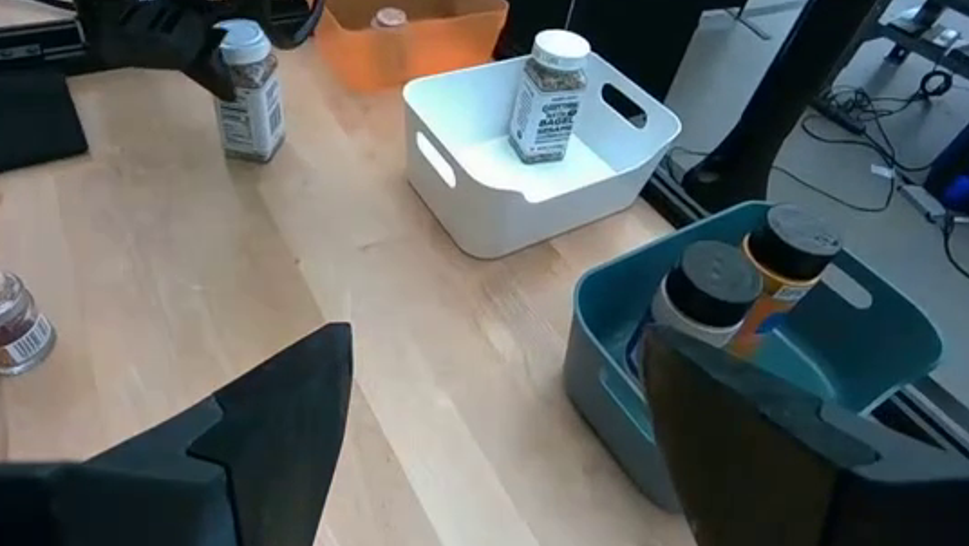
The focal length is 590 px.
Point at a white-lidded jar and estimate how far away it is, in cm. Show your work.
Pixel: (250, 114)
Endpoints: (251, 20), (251, 160)
Size in pixels = 160 - 20 = 140 px
True size ~ 11.0 cm
Distance = focal length * true size / size in pixels = 590 * 11.0 / 140 = 46.4 cm
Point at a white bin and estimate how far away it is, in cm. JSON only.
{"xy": [503, 203], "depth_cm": 39.9}
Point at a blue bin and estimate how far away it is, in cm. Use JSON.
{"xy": [845, 349], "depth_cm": 39.3}
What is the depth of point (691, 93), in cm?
230.0
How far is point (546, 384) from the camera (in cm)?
38.3
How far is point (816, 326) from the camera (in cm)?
40.7
